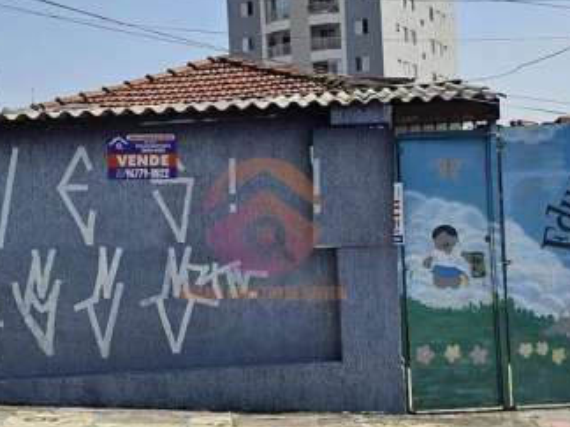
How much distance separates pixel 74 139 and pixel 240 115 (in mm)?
1469

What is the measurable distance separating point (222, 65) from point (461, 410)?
8.37 metres

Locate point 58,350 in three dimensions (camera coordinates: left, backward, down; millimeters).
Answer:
(1982, -9878, 1203)

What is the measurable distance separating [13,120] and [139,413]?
108 inches

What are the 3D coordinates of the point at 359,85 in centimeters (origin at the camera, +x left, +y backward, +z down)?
(-102, -1556, -176)

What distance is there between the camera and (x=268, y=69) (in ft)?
53.4

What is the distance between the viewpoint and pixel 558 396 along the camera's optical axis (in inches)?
393

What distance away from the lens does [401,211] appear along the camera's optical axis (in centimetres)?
981

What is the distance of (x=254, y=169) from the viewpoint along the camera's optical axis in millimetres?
9909

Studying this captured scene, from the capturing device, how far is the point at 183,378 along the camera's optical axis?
9.78 meters

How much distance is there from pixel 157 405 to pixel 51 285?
140 cm

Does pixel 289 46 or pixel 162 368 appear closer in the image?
pixel 162 368

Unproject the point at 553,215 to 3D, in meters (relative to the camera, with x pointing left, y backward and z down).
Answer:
(-2.37, -10.03, 0.02)

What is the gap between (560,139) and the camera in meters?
10.1

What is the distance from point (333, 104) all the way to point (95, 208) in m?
2.26

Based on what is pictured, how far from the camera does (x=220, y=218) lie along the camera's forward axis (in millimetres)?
9902

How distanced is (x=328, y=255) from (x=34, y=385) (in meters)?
2.79

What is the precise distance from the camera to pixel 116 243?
9893mm

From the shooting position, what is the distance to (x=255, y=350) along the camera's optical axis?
32.5 feet

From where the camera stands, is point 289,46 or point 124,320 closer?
point 124,320
